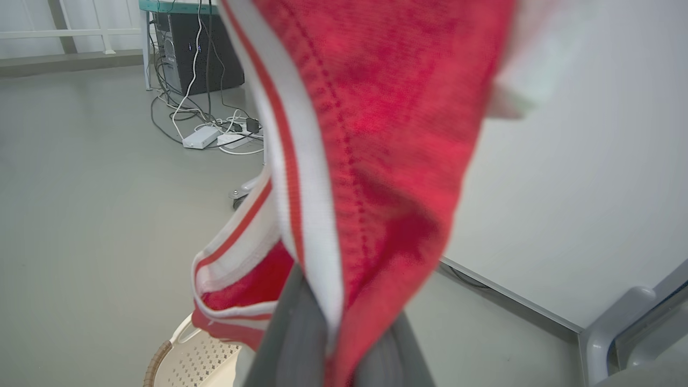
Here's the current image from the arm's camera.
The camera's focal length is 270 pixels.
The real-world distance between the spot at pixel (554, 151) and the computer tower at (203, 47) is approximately 166.7 cm.
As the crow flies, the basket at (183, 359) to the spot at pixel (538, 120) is 70.7 cm.
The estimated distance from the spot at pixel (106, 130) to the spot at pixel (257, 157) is 69.9 cm.
